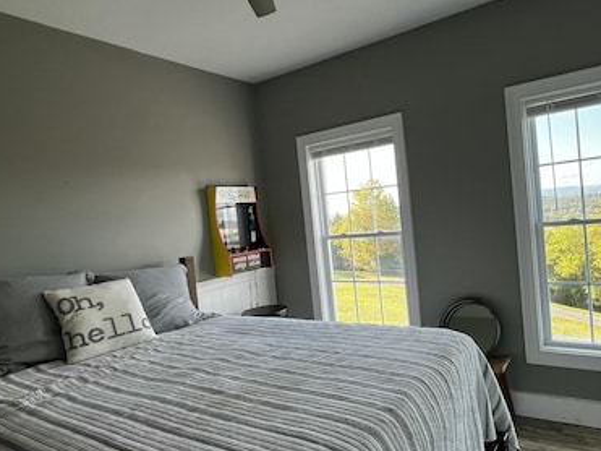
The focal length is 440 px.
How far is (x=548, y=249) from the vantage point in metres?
2.60

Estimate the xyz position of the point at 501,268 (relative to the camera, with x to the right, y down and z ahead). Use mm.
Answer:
(1313, 278, 2730)

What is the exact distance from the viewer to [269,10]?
190 cm

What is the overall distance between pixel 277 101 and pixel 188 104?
0.76m

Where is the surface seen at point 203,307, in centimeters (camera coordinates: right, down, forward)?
(-71, 62, 342)

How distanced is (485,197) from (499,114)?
20.7 inches

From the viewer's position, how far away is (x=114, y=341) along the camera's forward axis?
2.25 metres

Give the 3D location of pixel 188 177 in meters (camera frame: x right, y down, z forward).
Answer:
(-0.81, -0.36, 3.42)

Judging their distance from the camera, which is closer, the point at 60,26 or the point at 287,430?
the point at 287,430

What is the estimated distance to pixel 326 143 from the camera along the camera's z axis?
3.56 m

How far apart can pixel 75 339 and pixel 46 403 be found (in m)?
0.54

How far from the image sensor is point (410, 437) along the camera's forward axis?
1.24 metres

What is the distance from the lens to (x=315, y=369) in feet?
5.54

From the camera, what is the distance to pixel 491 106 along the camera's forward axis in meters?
2.70

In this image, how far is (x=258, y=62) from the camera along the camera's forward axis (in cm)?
349

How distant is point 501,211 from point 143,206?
2.38m

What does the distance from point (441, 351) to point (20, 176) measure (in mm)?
2394

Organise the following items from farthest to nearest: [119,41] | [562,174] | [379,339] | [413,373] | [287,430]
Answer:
[119,41] > [562,174] > [379,339] > [413,373] > [287,430]

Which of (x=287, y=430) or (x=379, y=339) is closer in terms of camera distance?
(x=287, y=430)

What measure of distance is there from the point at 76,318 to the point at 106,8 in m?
1.68

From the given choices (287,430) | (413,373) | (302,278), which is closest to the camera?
(287,430)

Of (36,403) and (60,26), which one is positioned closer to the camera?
(36,403)

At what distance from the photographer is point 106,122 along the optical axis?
2.97 m
